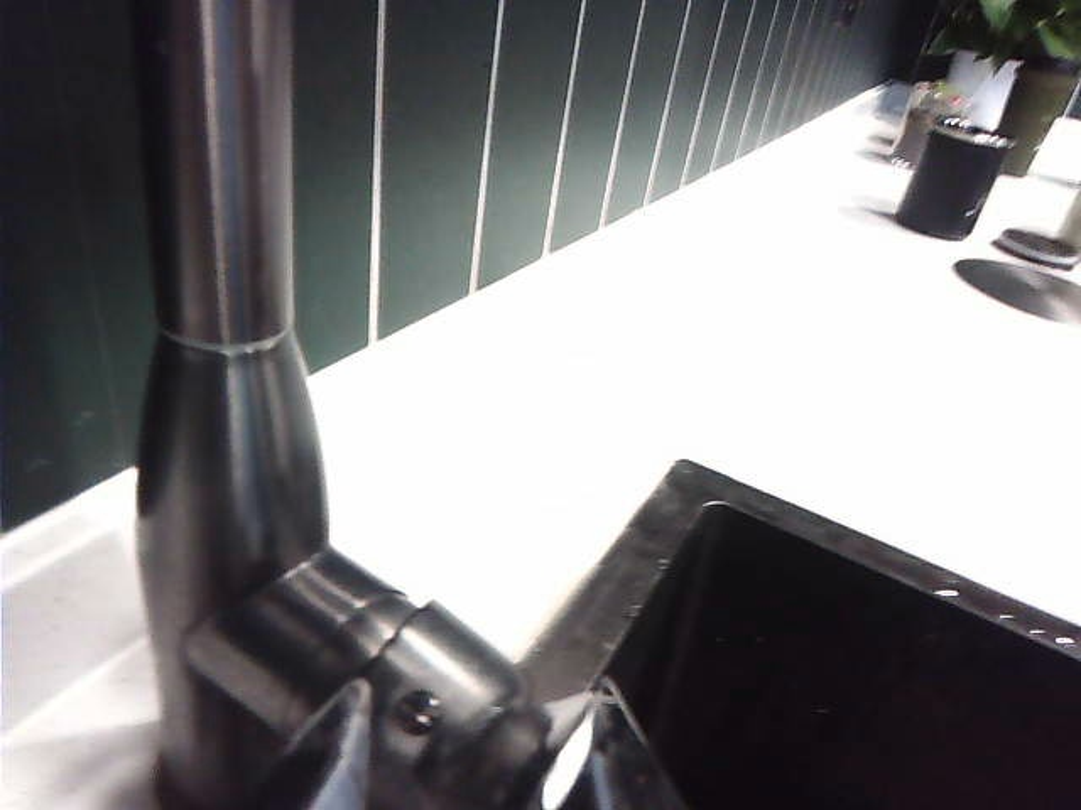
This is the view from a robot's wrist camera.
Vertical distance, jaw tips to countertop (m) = 0.138
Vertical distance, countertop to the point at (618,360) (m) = 0.000
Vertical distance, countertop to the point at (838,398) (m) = 0.000
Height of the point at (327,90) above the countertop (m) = 0.161
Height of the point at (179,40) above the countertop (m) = 0.197
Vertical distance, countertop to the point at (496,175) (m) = 0.113
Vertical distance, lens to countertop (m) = 0.221
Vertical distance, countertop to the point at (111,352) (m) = 0.099
